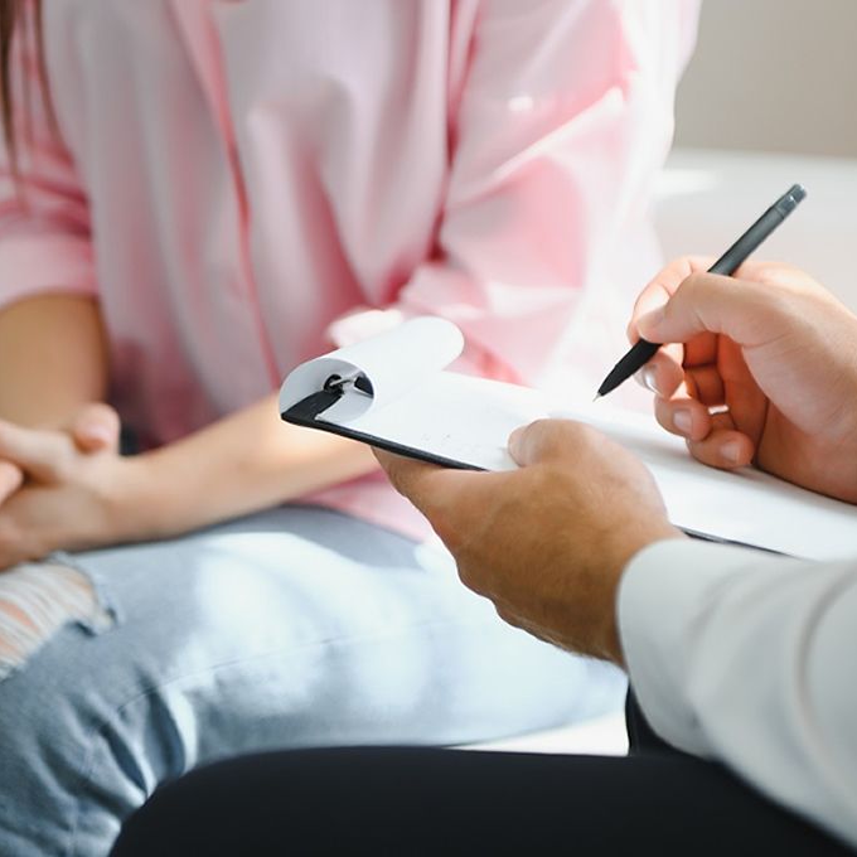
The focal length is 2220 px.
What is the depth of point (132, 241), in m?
1.342
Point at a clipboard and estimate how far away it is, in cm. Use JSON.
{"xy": [488, 414], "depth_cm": 96.3}
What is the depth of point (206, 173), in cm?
130.0
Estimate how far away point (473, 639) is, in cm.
117.1
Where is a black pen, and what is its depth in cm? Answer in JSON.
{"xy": [717, 267], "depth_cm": 101.2}
